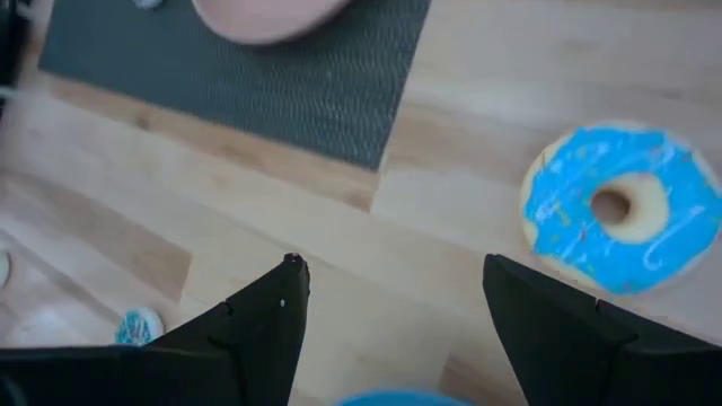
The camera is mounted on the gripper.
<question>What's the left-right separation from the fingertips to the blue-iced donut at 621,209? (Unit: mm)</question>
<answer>right: 121 mm</answer>
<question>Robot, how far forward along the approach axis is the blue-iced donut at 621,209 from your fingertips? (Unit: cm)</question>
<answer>7.7 cm</answer>
